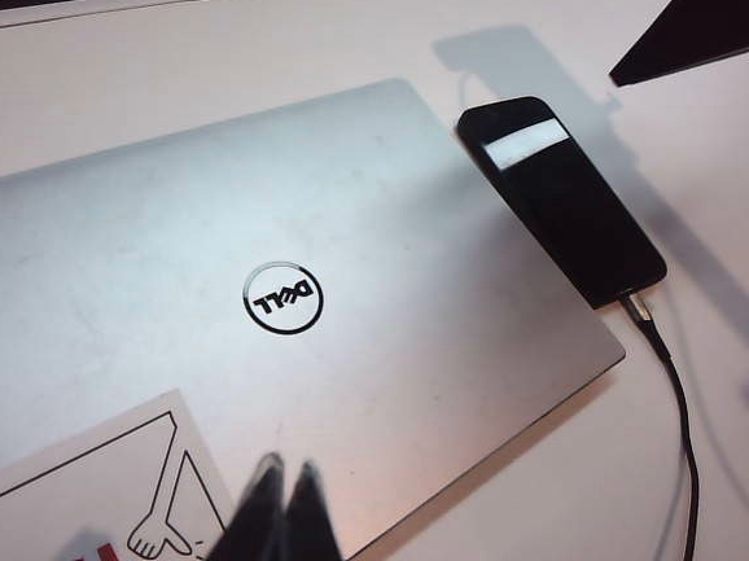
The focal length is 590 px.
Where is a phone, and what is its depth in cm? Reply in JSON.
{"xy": [561, 201], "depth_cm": 39.5}
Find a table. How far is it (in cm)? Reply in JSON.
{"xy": [101, 56], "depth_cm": 36.9}
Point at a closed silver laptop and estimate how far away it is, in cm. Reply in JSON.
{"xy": [242, 328], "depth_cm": 27.5}
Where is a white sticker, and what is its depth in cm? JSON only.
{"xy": [87, 496], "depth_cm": 22.3}
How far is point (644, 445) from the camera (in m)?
0.32
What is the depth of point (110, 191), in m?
0.29
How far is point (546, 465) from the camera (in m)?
0.30
